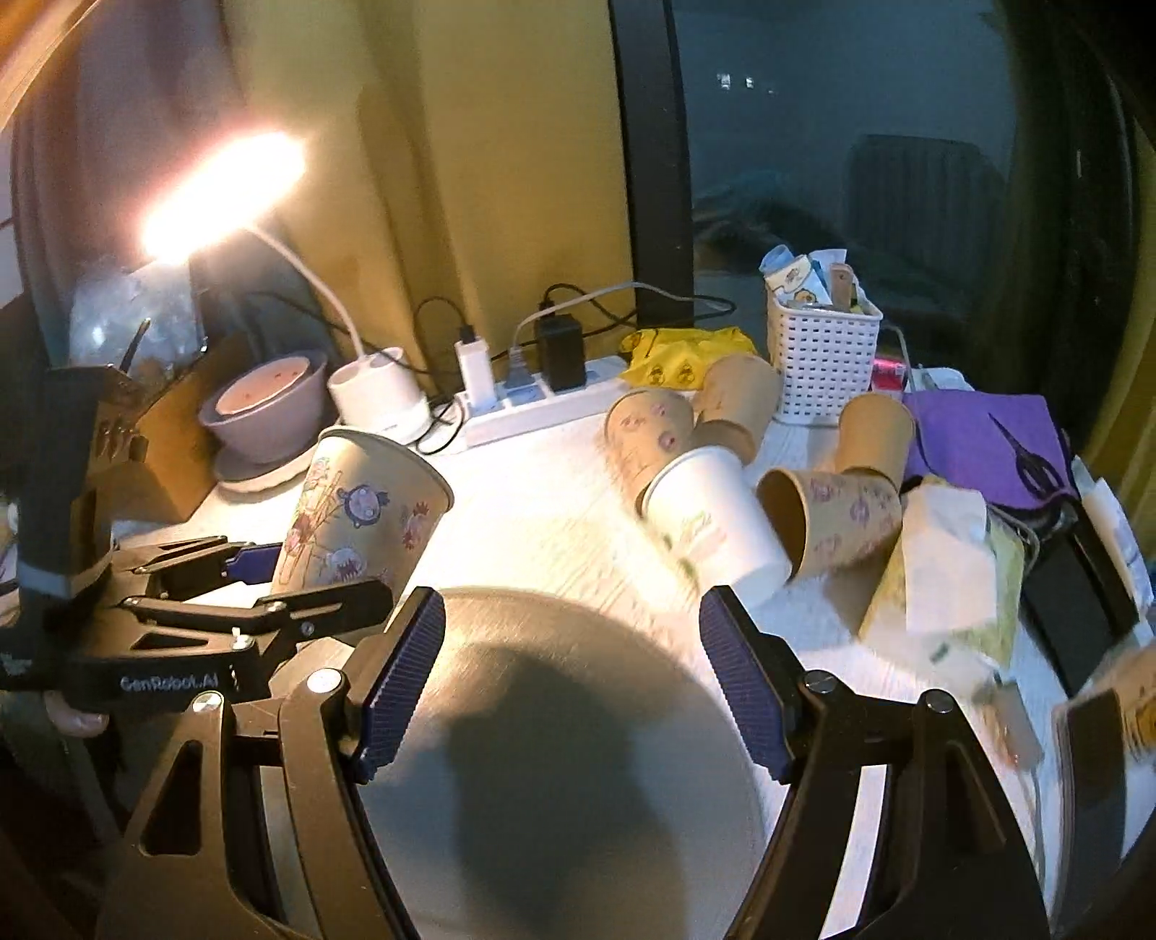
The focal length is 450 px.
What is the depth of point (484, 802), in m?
0.171
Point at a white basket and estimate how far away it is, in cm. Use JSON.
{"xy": [821, 347], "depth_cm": 33.6}
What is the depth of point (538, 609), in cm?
26.6
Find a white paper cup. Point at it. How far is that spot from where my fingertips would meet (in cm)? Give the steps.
Where the fingertips would meet: pixel (576, 597), depth ≈ 12.9 cm
White paper cup: pixel (700, 504), depth ≈ 24.2 cm
Ahead = object depth − fingertip depth = 24.2 − 12.9 = 11.3 cm
Right of the fingertips ≈ 7.0 cm
Down from the fingertips ≈ -2.0 cm
Straight-line distance = √(ahead² + right² + down²) = √(11.3² + 7.0² + (-2.0)²) = 13.4 cm
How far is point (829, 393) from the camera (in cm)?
35.9
